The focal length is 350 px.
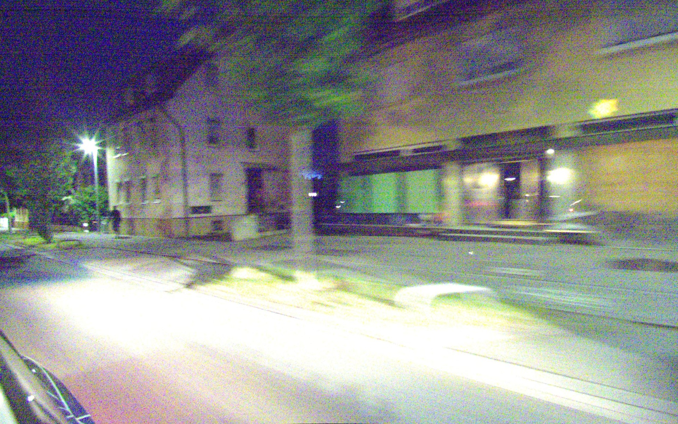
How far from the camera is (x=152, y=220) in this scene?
759 inches

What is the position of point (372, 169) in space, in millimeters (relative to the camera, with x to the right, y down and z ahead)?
(1566, -1609, 14225)

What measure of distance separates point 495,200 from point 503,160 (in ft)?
4.44

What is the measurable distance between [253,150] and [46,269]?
1295cm

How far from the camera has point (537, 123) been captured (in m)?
10.2

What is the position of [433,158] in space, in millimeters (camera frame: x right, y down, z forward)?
(3305, -1678, 11653)

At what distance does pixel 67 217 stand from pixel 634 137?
38323mm

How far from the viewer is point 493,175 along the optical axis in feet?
40.2

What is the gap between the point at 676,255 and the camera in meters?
7.34

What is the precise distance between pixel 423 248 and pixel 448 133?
13.9ft

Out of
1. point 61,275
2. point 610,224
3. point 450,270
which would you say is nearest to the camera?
point 450,270

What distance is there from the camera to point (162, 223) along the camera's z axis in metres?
18.5

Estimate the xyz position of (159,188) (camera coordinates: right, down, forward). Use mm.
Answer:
(-9325, -1140, 18843)

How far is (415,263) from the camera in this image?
7.97 m

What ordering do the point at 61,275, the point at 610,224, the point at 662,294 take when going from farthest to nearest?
the point at 61,275
the point at 610,224
the point at 662,294

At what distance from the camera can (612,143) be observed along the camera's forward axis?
8629mm

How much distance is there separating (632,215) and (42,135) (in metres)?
25.6

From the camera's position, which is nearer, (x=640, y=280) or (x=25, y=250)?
(x=640, y=280)

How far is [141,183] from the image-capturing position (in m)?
20.3

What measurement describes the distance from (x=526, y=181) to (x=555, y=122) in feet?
13.7

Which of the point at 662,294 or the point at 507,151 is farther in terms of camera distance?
the point at 507,151

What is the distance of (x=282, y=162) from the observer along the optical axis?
2359 centimetres

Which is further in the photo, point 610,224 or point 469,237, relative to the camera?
point 469,237
